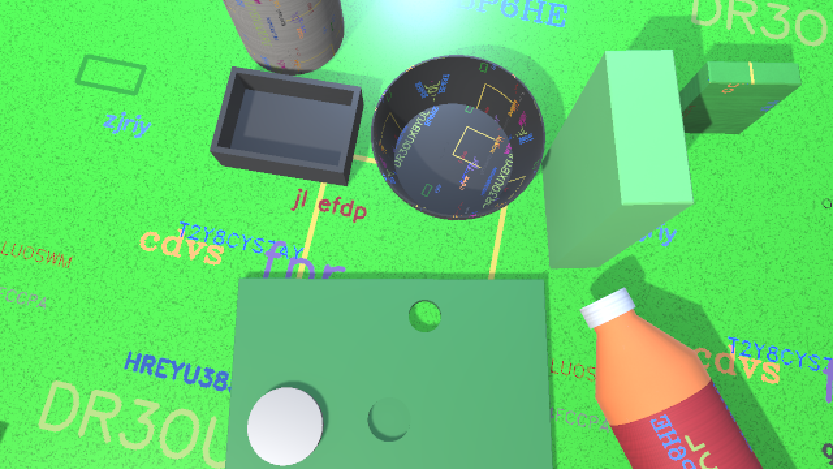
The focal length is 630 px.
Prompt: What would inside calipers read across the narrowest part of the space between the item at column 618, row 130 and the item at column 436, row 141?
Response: 0.007 meters

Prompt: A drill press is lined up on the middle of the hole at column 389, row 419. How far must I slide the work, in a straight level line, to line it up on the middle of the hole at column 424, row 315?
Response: 0.067 meters

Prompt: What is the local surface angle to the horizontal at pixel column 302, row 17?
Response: 90°

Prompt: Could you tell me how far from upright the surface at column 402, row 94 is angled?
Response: 15°

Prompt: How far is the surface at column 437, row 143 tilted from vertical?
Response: 90°

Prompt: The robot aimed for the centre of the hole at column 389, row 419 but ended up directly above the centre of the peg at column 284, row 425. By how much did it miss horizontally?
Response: 0.062 meters

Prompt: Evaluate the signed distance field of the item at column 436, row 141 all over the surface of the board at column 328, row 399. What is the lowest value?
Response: 0.038 meters

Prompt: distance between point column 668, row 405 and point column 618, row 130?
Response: 0.155 meters

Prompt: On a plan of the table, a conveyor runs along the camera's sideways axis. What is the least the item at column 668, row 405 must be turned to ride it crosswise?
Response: 28°

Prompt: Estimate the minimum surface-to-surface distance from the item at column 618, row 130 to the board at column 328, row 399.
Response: 0.010 meters

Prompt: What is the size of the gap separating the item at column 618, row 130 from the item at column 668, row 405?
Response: 0.019 meters

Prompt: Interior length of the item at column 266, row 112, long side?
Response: 0.080 meters

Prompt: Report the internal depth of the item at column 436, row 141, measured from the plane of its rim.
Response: 0.043 meters

